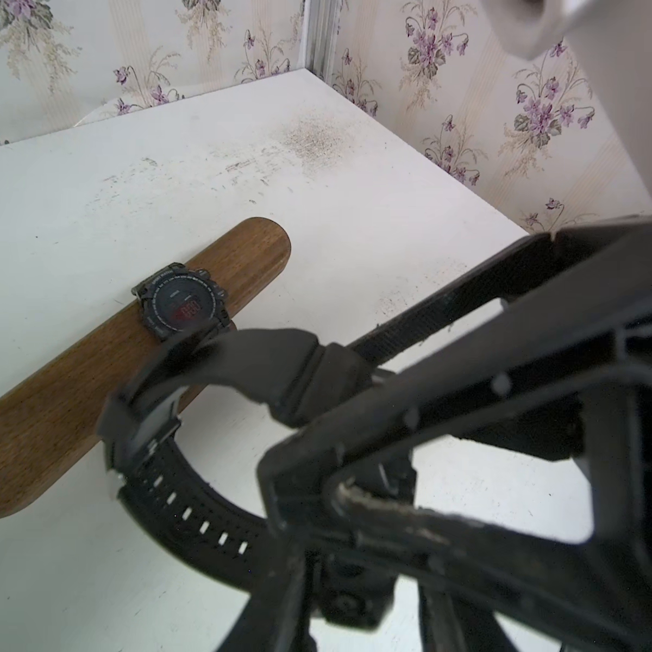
(1) gripper has to go right for the big black watch at (180, 295)?
A) No
B) Yes
Solution: A
(2) How far forward of the tool tip is the big black watch at (180, 295), along the tool axis?
A) 166 millimeters
B) 95 millimeters
Solution: A
